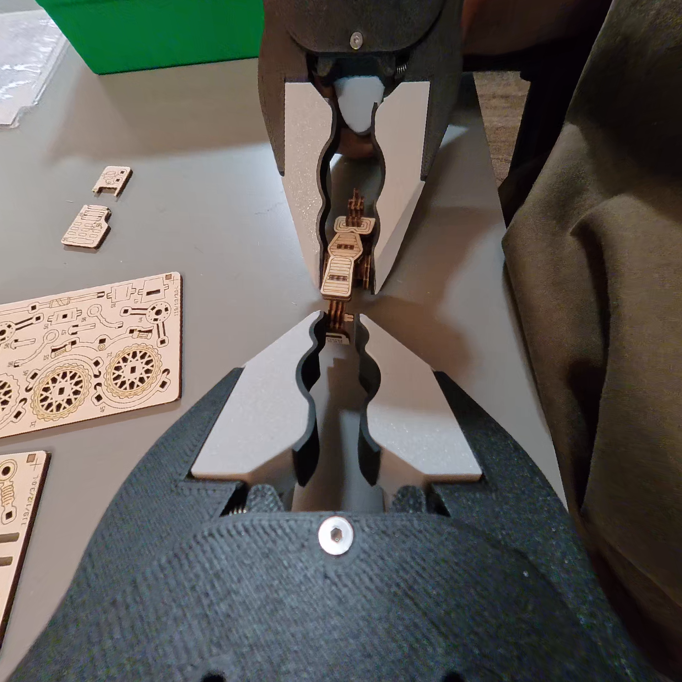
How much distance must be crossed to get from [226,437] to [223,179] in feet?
0.766

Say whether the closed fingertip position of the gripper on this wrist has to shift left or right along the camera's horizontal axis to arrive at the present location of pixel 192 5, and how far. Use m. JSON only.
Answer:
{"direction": "left", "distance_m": 0.132}

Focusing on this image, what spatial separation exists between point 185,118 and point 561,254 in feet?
1.071

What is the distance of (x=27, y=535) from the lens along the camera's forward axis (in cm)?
14.2

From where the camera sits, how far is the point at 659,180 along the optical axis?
13.2 centimetres

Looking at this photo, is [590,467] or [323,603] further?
[590,467]

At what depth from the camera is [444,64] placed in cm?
12.9

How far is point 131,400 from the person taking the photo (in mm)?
164

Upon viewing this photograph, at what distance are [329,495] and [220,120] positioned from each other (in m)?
0.320

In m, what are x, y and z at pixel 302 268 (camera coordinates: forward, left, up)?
(0.198, 0.026, 0.050)

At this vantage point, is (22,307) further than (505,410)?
Yes

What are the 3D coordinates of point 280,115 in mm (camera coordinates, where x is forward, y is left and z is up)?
(145, 31, 114)

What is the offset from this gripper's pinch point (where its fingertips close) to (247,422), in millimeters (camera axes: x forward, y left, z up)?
(-77, 25, -36)

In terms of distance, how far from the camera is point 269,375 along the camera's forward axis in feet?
0.301

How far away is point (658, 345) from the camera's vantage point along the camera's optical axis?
0.351 feet

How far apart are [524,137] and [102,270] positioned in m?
0.413

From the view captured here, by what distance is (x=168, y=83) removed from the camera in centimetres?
28.6

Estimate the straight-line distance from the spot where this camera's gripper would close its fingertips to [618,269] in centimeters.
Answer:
12.7

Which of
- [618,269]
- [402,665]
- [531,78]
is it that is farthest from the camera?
[531,78]

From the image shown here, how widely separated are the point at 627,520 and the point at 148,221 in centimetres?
32.3

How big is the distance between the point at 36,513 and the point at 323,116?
24.8cm

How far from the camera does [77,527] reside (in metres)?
0.143

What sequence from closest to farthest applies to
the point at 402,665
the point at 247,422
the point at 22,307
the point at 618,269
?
the point at 402,665 < the point at 247,422 < the point at 618,269 < the point at 22,307

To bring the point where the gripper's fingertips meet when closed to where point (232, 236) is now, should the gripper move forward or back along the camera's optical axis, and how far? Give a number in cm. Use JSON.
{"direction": "forward", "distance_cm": 5.8}

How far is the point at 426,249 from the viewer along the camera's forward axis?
0.657 ft

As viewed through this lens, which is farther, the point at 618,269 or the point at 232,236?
the point at 232,236

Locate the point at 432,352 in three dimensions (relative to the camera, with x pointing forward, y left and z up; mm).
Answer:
(172, -55, -7)
